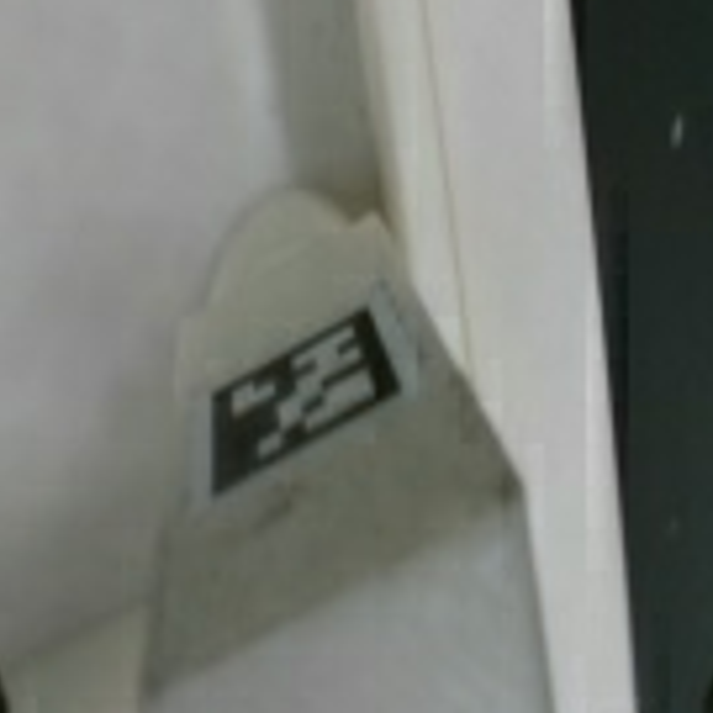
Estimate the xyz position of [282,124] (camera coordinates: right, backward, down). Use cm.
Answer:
(-1.3, -14.5, -2.3)

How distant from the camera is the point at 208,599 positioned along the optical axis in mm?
71

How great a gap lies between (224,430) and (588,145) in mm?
89

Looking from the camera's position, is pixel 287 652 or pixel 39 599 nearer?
pixel 287 652

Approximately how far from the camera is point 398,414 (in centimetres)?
8.2

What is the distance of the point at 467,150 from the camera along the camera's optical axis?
12.4cm

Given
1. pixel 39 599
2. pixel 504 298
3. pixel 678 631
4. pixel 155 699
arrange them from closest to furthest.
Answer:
pixel 155 699 < pixel 504 298 < pixel 39 599 < pixel 678 631

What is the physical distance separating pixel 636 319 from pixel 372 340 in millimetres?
84

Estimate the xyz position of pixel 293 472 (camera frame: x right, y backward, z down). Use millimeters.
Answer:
(-6, -82, 6)

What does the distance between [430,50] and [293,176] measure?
0.114 feet

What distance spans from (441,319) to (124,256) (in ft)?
0.185

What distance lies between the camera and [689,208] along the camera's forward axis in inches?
6.39

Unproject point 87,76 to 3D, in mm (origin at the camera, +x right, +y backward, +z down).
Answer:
(-46, -138, -27)

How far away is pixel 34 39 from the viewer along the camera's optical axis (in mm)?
136

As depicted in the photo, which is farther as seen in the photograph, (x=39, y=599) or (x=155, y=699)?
(x=39, y=599)

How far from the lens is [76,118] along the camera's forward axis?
0.139m

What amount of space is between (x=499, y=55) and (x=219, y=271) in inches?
2.12

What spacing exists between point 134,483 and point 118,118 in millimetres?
37

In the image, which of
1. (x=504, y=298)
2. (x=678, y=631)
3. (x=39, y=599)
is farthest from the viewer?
(x=678, y=631)

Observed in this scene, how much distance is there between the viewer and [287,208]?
0.142 meters

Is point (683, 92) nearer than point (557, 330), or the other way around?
point (557, 330)

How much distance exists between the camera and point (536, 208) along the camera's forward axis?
0.127 meters

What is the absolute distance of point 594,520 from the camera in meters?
0.136
